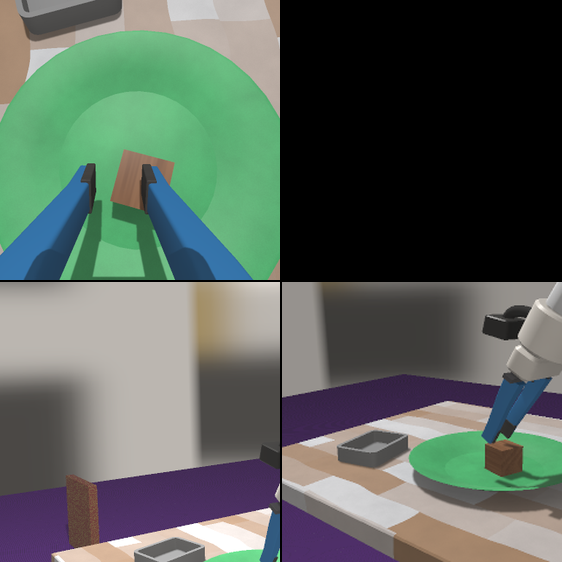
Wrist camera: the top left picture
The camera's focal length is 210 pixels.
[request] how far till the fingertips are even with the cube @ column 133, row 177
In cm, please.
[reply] 1.4 cm
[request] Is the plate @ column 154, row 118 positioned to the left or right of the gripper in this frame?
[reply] right
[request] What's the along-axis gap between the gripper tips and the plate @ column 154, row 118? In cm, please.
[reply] 7.2 cm
